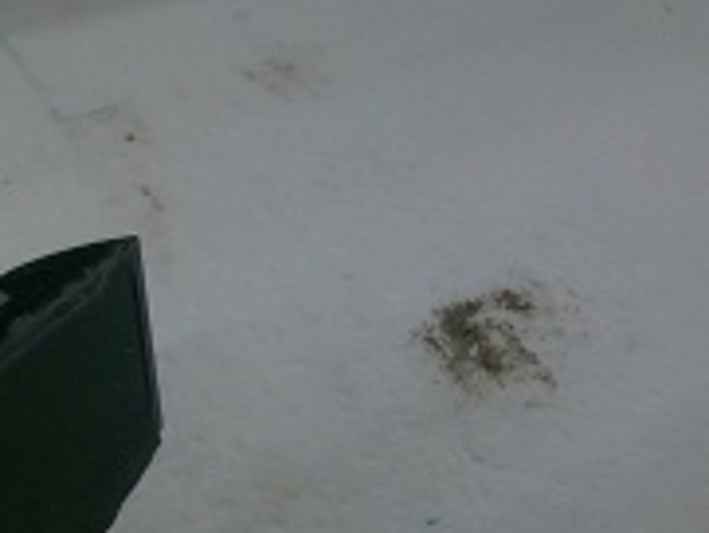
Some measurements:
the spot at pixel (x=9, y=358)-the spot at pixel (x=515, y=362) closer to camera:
spot at pixel (x=9, y=358)
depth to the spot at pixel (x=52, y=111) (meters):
0.17
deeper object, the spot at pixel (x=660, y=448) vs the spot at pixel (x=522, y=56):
spot at pixel (x=522, y=56)
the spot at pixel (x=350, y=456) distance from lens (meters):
0.13
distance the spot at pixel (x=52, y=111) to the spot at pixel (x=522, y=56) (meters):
0.10
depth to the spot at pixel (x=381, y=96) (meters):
0.18
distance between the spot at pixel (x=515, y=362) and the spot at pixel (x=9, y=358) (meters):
0.09
